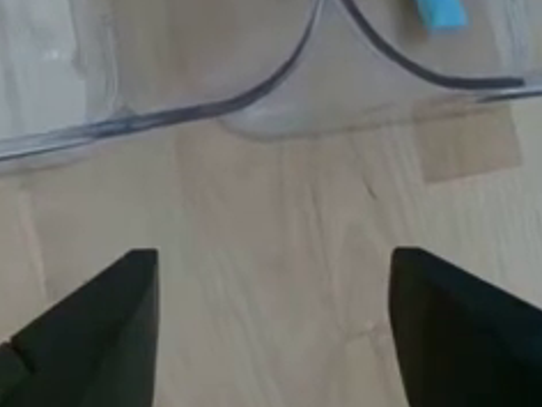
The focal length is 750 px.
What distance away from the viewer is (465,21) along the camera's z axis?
0.288 m

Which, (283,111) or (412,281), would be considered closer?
(412,281)

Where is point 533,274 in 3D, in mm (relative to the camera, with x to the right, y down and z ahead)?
(97, 26, 289)

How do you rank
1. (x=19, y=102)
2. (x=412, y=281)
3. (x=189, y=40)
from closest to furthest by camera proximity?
(x=412, y=281) < (x=19, y=102) < (x=189, y=40)

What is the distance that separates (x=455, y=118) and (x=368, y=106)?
0.124ft

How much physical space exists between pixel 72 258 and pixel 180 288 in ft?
0.114

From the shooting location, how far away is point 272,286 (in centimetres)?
24.3

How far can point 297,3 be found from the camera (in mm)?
259

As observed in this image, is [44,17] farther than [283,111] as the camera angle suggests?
No

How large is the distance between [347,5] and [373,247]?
0.284 feet

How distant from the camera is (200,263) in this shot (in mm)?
233

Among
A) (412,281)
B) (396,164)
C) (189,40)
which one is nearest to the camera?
(412,281)

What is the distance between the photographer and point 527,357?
0.074 meters

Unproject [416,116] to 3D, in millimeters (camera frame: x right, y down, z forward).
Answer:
(52, -32, 275)

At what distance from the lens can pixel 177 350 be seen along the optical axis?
22.7 cm

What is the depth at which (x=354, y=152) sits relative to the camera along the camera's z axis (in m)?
0.262

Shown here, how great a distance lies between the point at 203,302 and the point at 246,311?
0.015m

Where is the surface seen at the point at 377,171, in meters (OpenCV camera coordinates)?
(0.037, -0.012, 0.265)

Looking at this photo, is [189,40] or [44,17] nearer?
[44,17]

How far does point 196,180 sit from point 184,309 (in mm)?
40

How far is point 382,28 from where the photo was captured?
0.896ft

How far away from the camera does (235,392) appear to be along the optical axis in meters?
0.233

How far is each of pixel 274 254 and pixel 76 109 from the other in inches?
3.08
